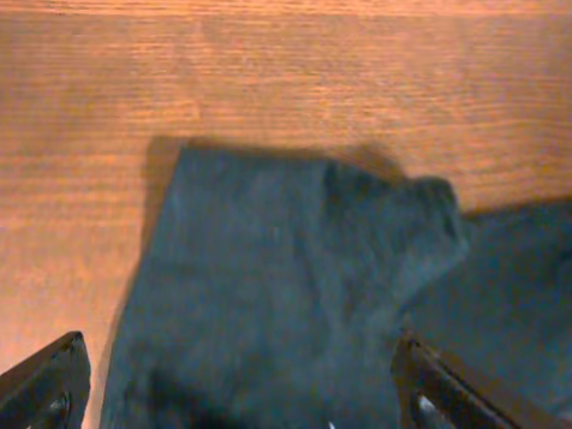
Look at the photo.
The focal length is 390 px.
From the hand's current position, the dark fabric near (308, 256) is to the right.
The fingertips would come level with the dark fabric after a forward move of 10.4cm.
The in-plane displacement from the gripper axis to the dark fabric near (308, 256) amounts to 3.4cm right and 3.8cm down.
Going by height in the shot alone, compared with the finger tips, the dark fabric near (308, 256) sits higher.
